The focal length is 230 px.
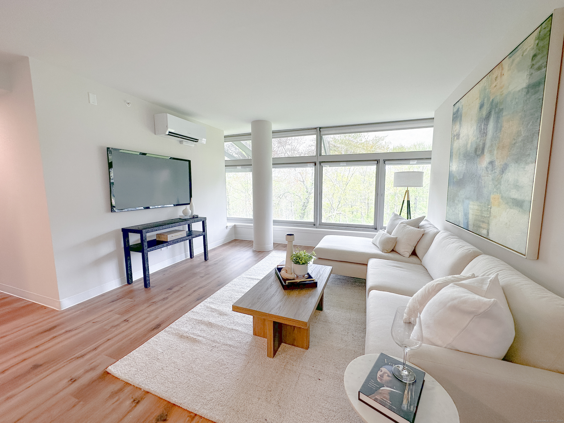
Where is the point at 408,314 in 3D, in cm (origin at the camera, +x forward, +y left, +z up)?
(140, -77, -63)

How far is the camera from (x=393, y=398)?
0.85m

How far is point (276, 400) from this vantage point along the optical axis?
1417 mm

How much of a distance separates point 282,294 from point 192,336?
2.89 feet

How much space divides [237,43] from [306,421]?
279cm

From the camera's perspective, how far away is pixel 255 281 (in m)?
3.15

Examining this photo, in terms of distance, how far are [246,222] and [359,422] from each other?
4.79 metres

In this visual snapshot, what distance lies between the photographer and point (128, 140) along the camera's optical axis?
3.10 metres

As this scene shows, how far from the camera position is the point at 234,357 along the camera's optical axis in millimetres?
1771

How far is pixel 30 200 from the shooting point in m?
2.41

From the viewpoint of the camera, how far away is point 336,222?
5066mm

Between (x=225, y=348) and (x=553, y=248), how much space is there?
2.29 m

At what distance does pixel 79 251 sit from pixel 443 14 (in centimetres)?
407

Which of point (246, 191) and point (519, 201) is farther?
point (246, 191)

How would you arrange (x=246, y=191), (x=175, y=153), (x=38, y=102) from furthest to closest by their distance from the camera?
(x=246, y=191) > (x=175, y=153) > (x=38, y=102)

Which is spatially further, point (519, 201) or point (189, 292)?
point (189, 292)

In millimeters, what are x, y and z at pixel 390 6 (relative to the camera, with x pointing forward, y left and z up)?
(1586, -755, 1423)

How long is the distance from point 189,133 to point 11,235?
2.50 meters

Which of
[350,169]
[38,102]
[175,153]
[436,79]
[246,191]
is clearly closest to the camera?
[38,102]

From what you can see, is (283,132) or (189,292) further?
(283,132)

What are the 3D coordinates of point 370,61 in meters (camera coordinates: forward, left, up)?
(2.28, -0.88, 1.50)

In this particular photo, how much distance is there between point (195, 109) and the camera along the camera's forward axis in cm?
367

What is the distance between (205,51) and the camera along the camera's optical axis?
2104 millimetres
